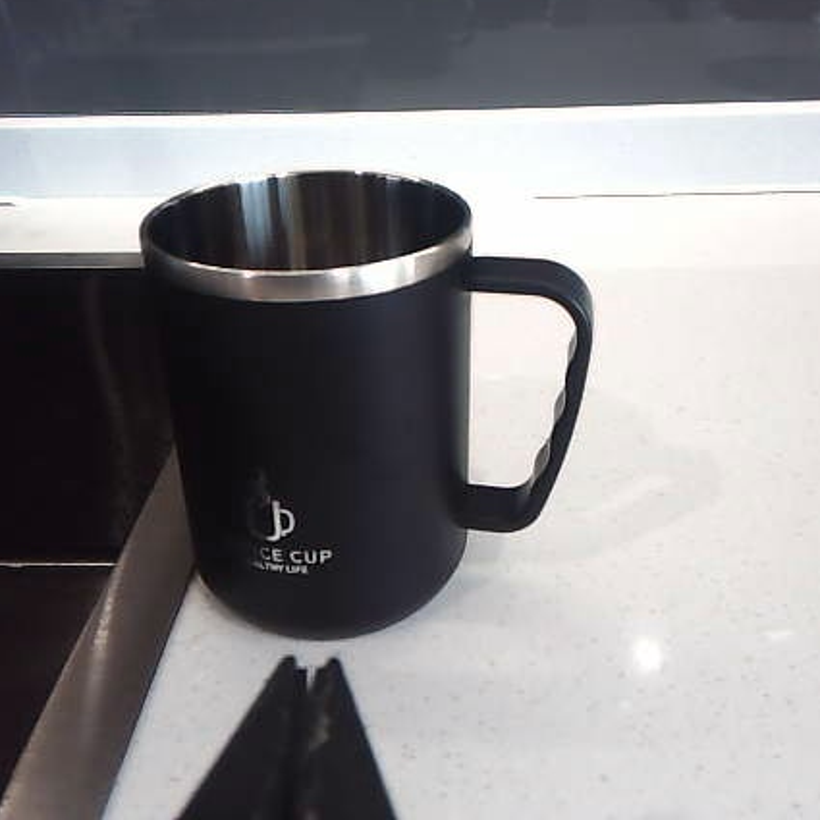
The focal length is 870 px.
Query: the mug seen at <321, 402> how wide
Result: I'd say 4.2 inches.
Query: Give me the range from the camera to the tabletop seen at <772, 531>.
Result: 10.9 inches or so.
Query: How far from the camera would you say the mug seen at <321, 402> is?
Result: That's 7.9 inches.
